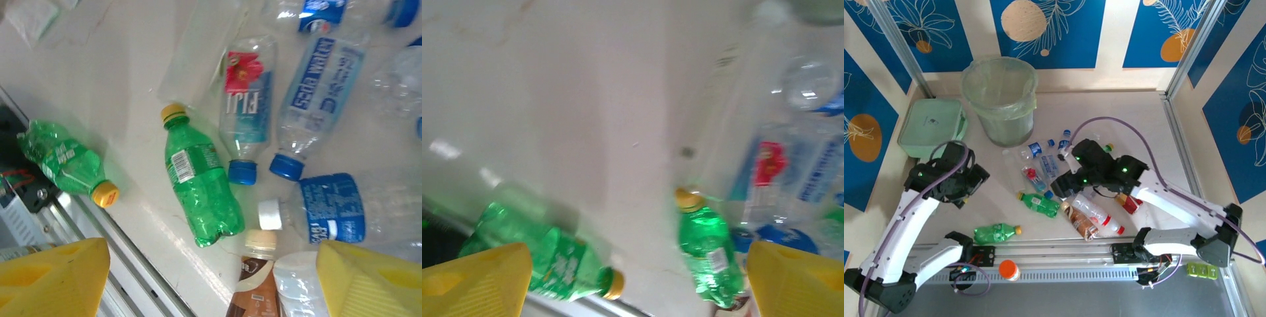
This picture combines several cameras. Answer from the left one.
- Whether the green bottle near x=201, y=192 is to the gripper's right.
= no
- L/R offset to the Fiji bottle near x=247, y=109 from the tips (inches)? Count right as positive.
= 1.4
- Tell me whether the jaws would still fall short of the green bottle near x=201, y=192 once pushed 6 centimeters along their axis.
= yes
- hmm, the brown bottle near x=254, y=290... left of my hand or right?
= right
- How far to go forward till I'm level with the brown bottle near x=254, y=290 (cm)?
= 9.2
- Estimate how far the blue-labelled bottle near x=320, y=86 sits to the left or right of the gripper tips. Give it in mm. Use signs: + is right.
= 102
